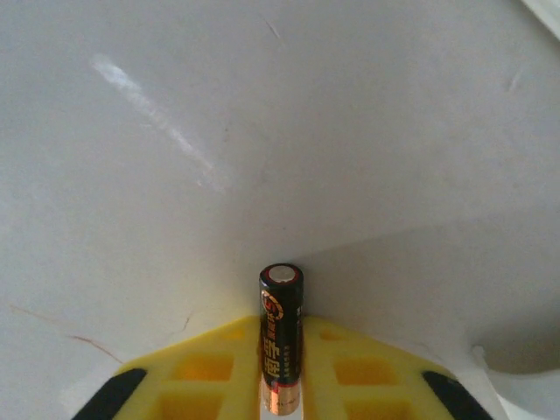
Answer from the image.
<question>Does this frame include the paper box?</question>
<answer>no</answer>
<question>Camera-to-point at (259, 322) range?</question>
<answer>3.4 inches</answer>
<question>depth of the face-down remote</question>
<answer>I can't find the face-down remote in this picture.</answer>
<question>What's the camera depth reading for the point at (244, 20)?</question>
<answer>2.5 inches</answer>
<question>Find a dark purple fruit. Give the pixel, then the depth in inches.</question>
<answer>I can't find the dark purple fruit in this picture.</answer>
